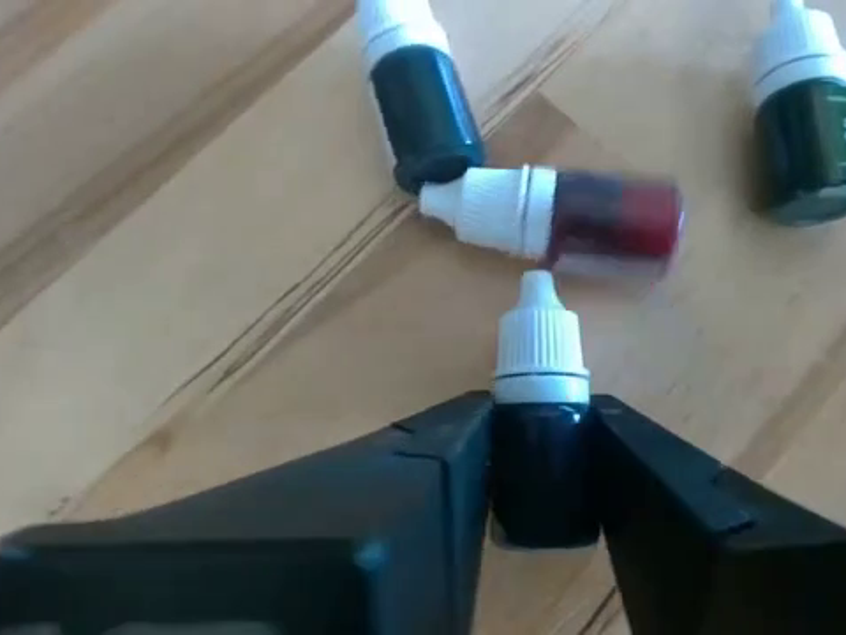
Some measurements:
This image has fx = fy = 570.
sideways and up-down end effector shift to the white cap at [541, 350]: Left: 0 cm / up: 2 cm
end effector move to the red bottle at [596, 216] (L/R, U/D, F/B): Right: 1 cm / up: 4 cm / forward: 1 cm
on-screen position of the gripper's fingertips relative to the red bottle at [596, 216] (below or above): Below
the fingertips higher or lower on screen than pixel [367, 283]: Lower
